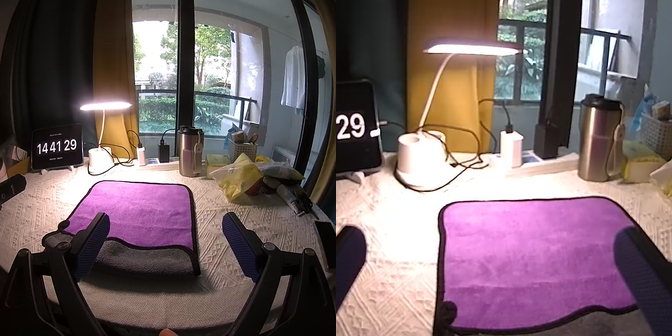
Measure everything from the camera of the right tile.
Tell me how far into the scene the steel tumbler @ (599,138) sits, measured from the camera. It's 53.5 centimeters away.
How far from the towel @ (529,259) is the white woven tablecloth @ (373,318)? Close to 19.5 centimeters.
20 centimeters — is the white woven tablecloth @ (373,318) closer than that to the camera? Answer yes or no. No
